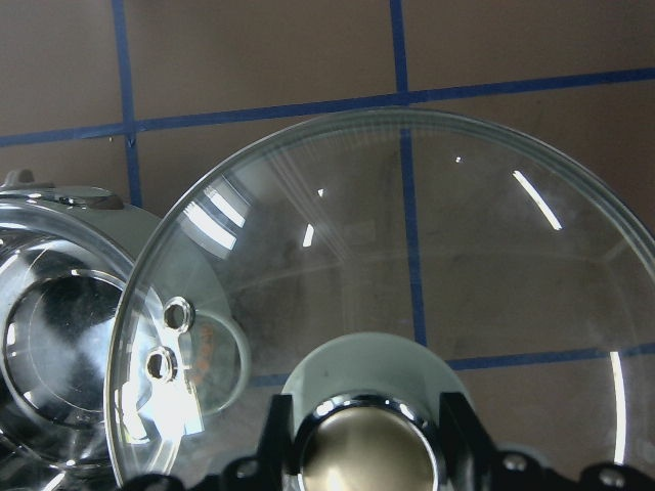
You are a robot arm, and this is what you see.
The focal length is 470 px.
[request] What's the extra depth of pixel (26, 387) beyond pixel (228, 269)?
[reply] Approx. 15.5 cm
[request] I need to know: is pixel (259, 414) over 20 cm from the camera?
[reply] Yes
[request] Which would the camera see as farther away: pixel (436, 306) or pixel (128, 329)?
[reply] Pixel (436, 306)
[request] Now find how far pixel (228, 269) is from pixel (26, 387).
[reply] Approx. 27.8 cm
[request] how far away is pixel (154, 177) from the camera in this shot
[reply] Approx. 42.0 cm
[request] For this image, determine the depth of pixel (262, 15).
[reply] Approx. 40.9 cm
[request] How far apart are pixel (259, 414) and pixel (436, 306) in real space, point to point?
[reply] Approx. 18.8 cm
